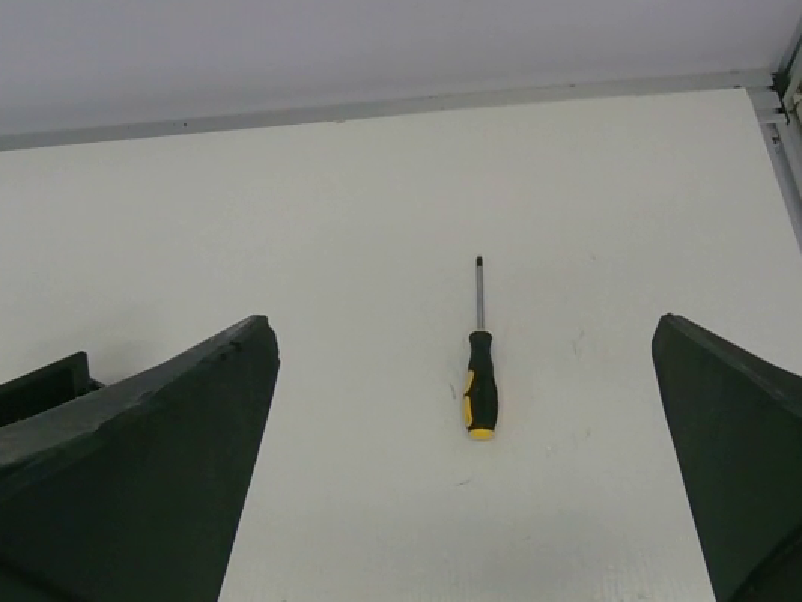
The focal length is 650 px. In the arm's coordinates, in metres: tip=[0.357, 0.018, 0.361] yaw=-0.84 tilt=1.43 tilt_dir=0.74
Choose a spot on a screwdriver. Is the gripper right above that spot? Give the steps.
Screwdriver: at (482, 387)
Spot straight below the gripper: (515, 534)
Offset right in the picture ≈ -0.020 m
Offset up in the picture ≈ 0.098 m
Picture right, in the arm's axes = (cos(yaw), sin(yaw)) = (cos(-0.84), sin(-0.84)) = (0.667, -0.745)
Picture up, in the arm's axes = (-sin(yaw), cos(yaw)) = (0.745, 0.667)
Move = offset right × picture right + offset up × picture up = -0.020 × (0.667, -0.745) + 0.098 × (0.745, 0.667) = (0.060, 0.080) m
New position = tip + move = (0.357, 0.018) + (0.060, 0.080) = (0.417, 0.098) m
Distance to move = √(0.060² + 0.080²) = 0.100 m
Lined up (within 0.02 m)? 0.100 ≥ 0.02, so no
